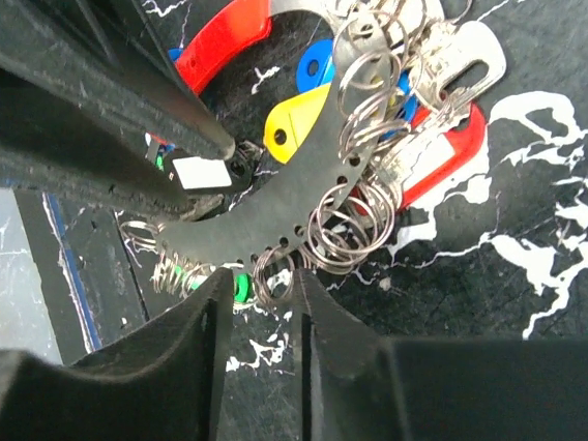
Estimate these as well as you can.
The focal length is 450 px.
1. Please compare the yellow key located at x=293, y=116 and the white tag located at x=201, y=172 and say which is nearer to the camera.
The yellow key.
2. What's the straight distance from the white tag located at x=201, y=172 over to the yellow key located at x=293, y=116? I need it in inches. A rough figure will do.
2 in.
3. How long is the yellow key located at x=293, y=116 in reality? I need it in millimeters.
26 mm.
